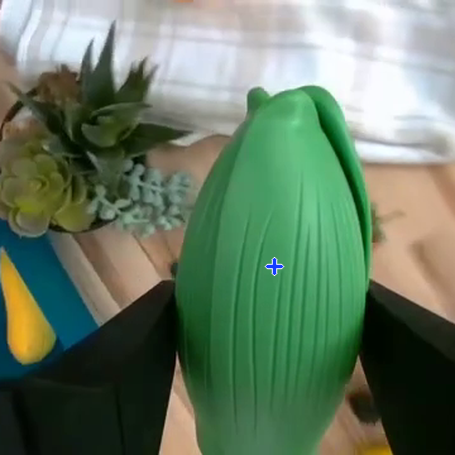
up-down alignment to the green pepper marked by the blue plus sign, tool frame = 1 inch up
